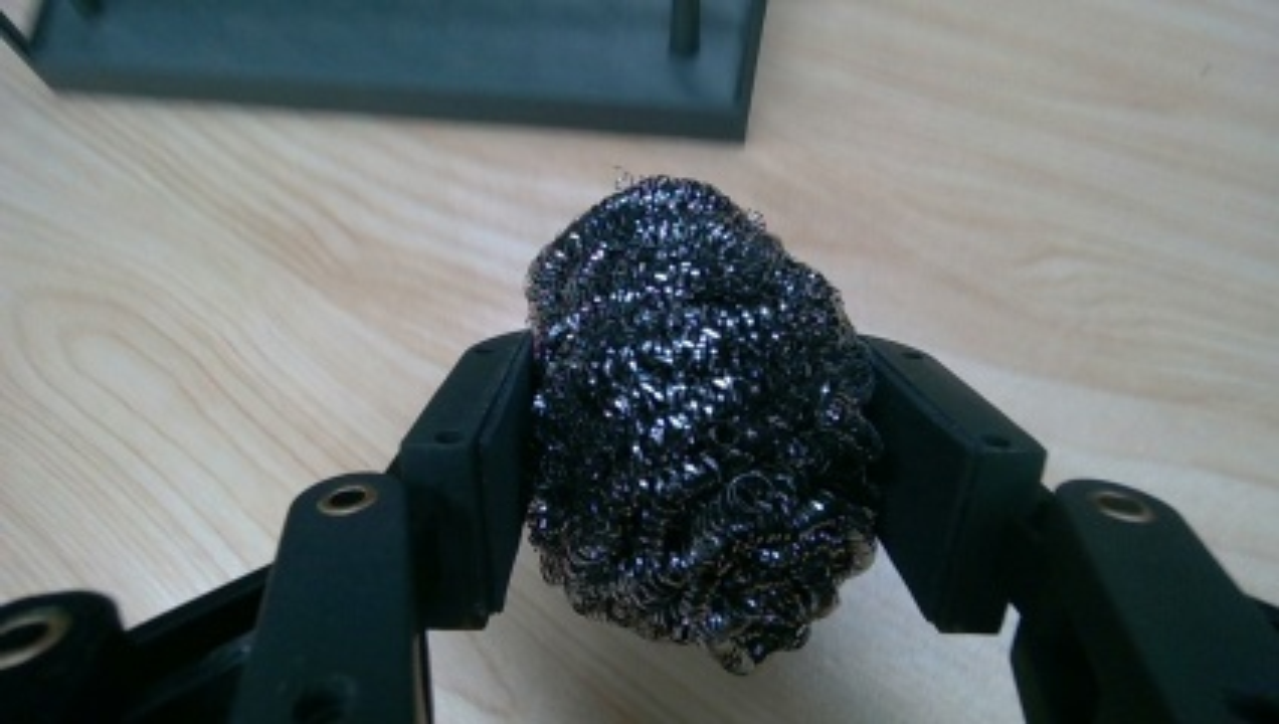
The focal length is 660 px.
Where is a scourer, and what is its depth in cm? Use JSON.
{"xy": [707, 441], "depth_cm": 7.7}
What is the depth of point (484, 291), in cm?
17.1
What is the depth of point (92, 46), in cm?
20.5
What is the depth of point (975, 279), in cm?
16.7
